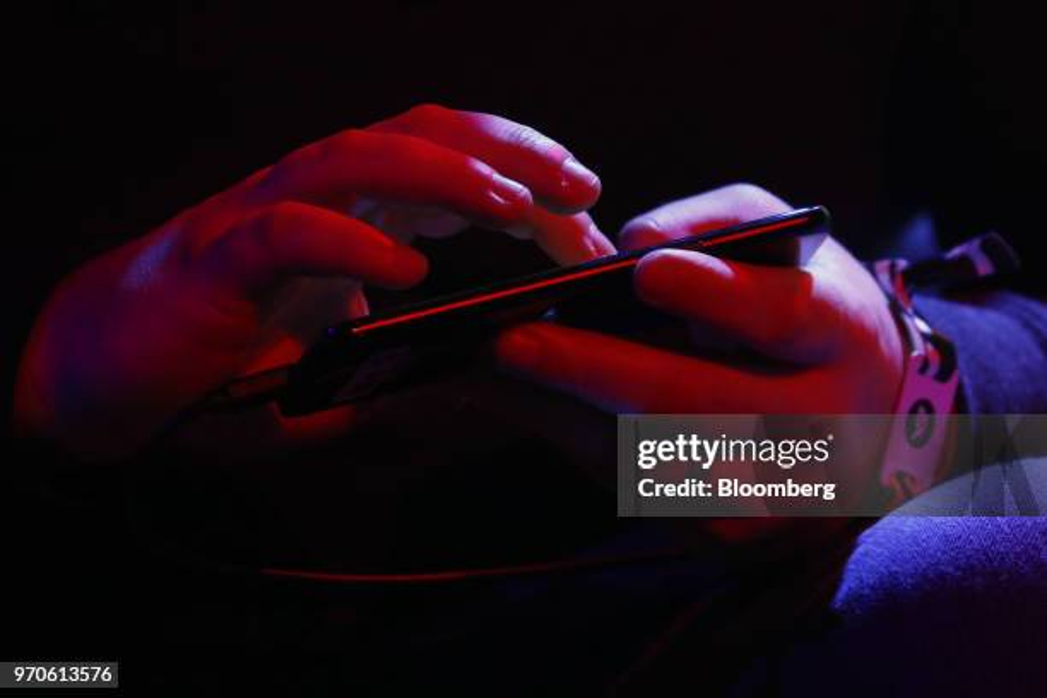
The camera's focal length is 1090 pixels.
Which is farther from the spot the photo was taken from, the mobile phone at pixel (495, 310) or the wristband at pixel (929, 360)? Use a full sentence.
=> Of the mobile phone at pixel (495, 310) and the wristband at pixel (929, 360), the one with the larger depth is the wristband.
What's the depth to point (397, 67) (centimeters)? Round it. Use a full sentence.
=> From where the picture was taken, point (397, 67) is about 41 cm away.
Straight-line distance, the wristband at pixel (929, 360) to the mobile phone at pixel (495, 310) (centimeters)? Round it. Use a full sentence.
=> The mobile phone at pixel (495, 310) lies at a distance from the wristband at pixel (929, 360) of about 16 cm.
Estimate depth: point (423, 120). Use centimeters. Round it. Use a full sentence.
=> Looking through the camera, point (423, 120) is about 27 cm away.
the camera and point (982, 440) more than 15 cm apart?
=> Yep
